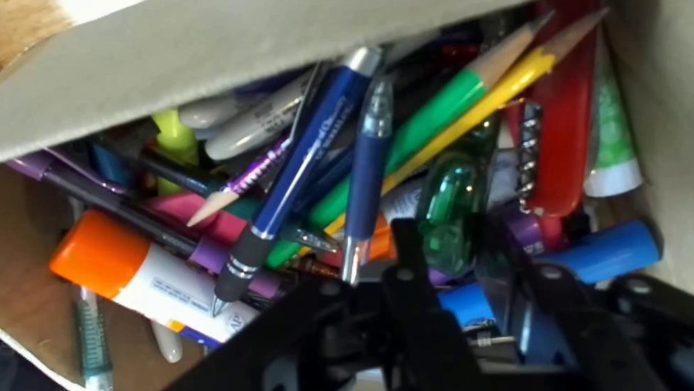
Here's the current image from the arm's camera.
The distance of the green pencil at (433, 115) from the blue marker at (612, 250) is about 0.088 m.
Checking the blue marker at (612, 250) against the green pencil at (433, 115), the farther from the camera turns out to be the blue marker.
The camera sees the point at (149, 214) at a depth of 0.196 m.
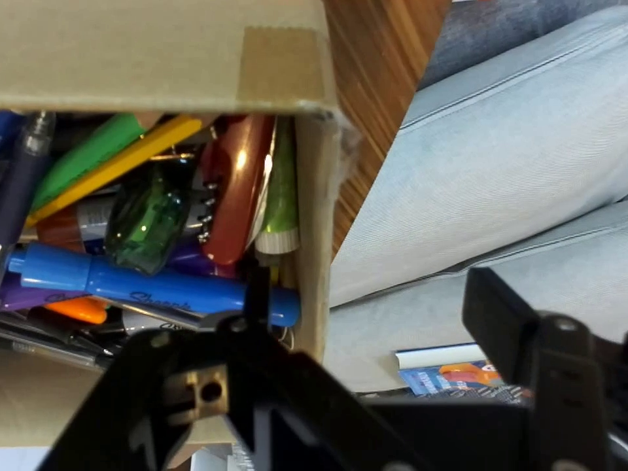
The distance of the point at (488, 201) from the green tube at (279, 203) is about 0.544 m.
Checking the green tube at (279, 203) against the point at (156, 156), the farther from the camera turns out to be the green tube at (279, 203).
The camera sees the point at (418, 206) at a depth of 0.672 m.
